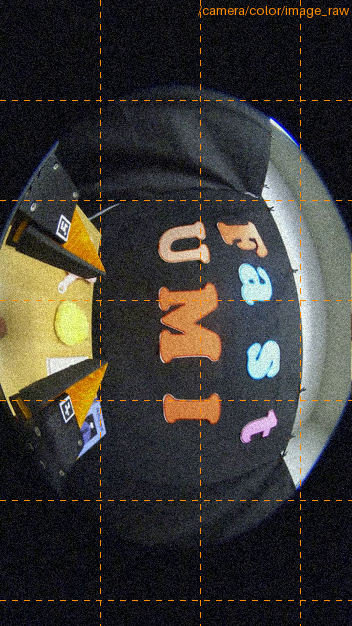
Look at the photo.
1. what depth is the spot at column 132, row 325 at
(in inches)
Approximately 32.8 inches
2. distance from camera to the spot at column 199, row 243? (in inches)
Approximately 34.3 inches
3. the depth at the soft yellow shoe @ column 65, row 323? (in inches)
Approximately 17.9 inches
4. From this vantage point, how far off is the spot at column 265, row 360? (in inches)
Approximately 27.3 inches
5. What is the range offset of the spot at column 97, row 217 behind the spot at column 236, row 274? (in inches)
Approximately 8.8 inches
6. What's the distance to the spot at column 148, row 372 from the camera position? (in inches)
Approximately 30.5 inches
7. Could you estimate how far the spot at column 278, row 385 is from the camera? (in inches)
Approximately 25.7 inches
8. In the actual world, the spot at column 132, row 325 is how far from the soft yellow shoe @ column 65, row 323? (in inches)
Approximately 16.8 inches
